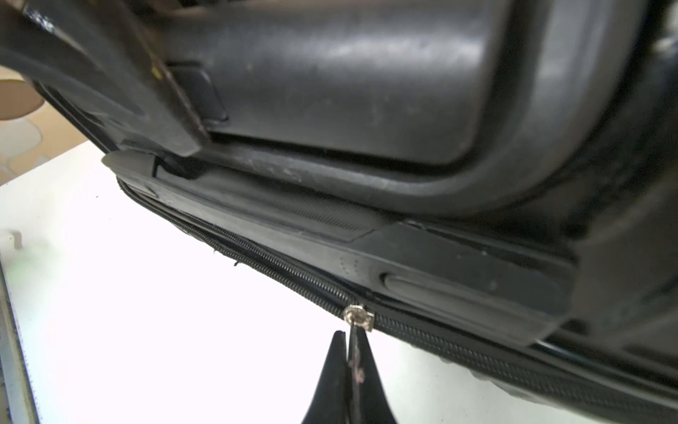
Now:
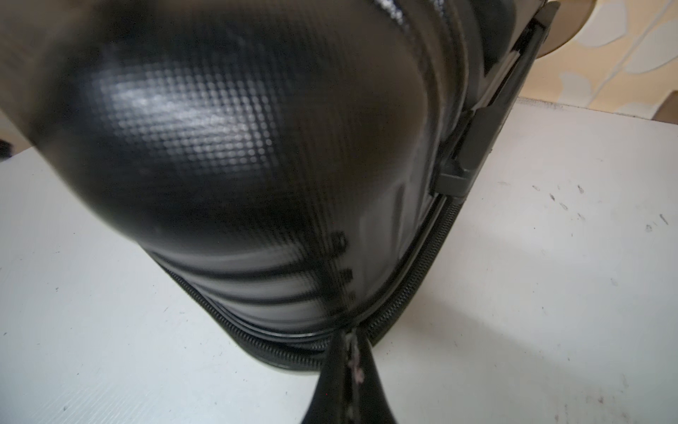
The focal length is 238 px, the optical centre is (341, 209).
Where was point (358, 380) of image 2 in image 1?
on the gripper
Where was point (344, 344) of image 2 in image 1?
on the gripper
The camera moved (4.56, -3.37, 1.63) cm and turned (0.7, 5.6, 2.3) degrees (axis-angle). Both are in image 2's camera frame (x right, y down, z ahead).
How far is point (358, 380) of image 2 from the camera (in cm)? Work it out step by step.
Match in image 1: it moves with the camera, so can't triangulate
Depth ≈ 6.8 cm
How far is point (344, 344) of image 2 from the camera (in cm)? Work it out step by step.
Match in image 1: it moves with the camera, so can't triangulate
Depth ≈ 8.3 cm
